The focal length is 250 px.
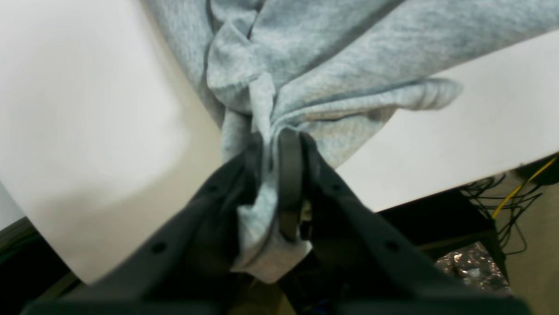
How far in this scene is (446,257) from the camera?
0.449m

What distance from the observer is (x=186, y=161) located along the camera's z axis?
21.9cm

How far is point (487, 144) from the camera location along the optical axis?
0.509 ft

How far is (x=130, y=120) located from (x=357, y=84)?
0.192 m

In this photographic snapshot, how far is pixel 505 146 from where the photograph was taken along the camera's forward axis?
0.153m

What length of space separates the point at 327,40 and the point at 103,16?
0.174 m

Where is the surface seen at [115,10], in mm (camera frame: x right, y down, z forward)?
(-123, -109, 188)

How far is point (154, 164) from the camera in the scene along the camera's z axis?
22.9 cm

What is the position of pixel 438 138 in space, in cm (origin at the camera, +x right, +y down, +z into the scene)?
(10.2, -1.2, 16.2)

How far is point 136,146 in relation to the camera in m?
0.227

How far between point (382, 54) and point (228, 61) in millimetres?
83

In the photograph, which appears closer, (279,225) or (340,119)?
(279,225)

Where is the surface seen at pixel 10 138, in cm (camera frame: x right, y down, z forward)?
(-29.1, -2.0, 26.7)

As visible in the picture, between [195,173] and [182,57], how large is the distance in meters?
0.098

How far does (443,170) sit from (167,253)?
17.4 centimetres

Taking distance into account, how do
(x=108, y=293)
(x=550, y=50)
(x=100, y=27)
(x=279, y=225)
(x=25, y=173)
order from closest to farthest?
1. (x=108, y=293)
2. (x=279, y=225)
3. (x=550, y=50)
4. (x=100, y=27)
5. (x=25, y=173)

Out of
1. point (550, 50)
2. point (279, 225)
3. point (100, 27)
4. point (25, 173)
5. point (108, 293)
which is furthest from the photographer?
point (25, 173)

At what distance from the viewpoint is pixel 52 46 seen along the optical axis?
21.4 cm

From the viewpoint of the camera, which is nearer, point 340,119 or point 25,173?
point 340,119

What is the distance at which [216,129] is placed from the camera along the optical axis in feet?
0.657

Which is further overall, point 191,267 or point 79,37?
point 79,37

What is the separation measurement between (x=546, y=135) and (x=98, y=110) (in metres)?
0.330

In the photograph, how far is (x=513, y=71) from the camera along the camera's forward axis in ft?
0.459
